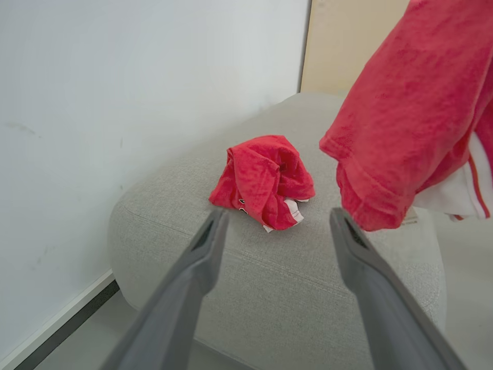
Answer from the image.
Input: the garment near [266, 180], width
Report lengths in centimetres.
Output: 13 cm
